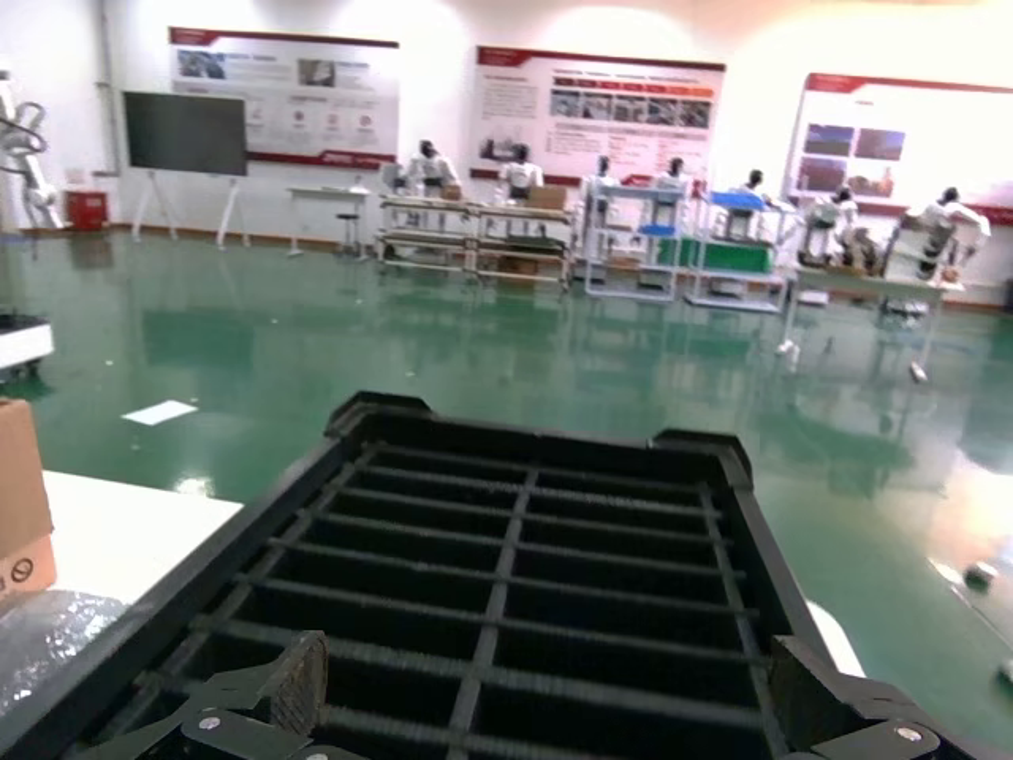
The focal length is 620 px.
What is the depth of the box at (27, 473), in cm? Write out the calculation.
True span ~ 15.3 cm
Edge pixels: (27, 404), (27, 591)
Span in the image = 591 - 404 = 187 px
Depth = focal length * true span / span in the image = 620 * 15.3 / 187 = 50.7 cm
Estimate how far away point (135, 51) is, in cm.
615.0
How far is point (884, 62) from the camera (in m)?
5.455
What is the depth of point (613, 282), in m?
6.163
